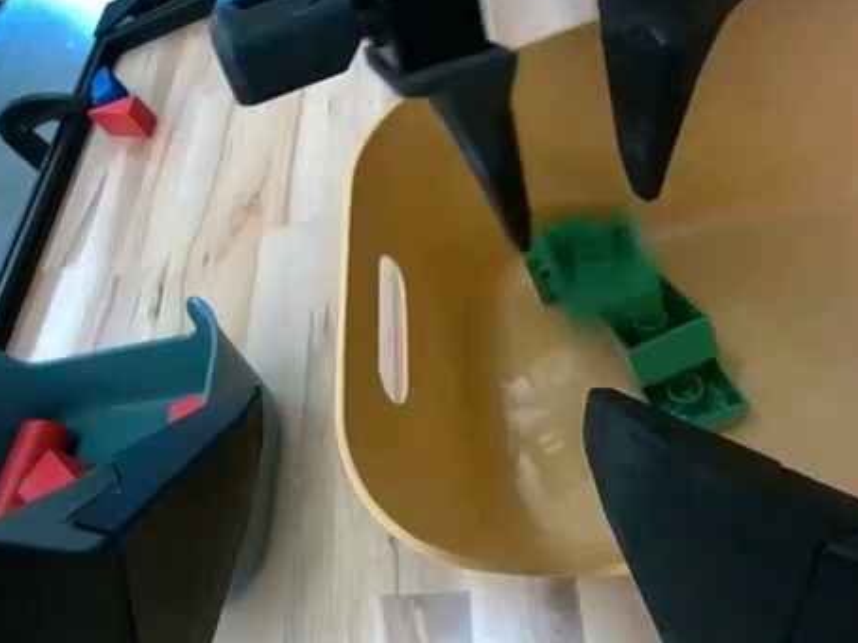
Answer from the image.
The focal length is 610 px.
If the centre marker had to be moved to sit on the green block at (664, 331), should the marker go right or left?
right

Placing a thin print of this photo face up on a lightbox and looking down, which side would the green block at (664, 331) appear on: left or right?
right

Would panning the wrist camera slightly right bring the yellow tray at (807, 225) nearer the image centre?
yes

